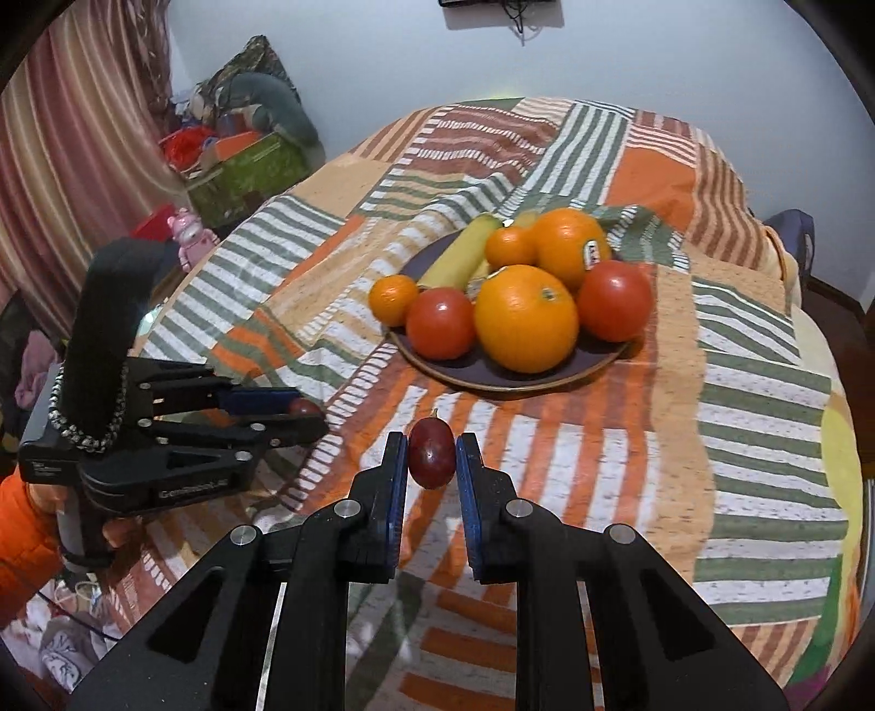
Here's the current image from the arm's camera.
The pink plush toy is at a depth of 74.8 centimeters.
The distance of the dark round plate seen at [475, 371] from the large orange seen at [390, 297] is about 7.5 centimeters.
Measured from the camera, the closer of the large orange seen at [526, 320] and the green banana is the large orange.
